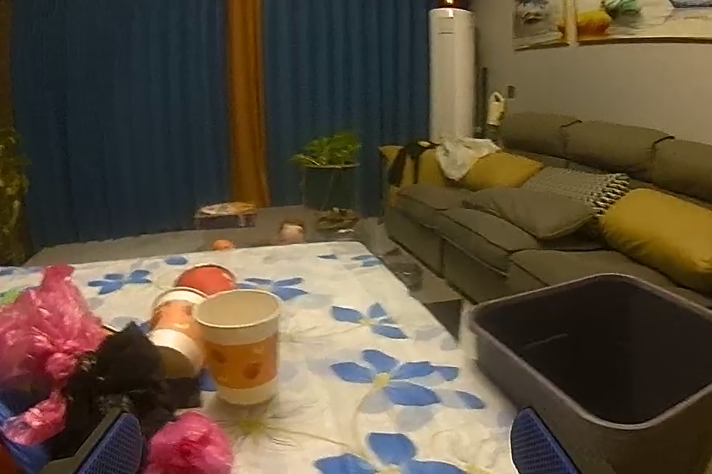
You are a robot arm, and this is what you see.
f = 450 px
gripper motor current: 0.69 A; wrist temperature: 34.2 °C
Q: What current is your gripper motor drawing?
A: My gripper motor is drawing 0.69 A.
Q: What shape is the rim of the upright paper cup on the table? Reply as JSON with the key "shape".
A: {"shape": "round"}
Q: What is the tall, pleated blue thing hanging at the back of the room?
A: A curtain
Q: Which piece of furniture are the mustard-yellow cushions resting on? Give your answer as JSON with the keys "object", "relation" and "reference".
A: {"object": "mustard-yellow cushions", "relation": "on", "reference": "sofa"}
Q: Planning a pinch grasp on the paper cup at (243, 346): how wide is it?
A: about 0.060 meters
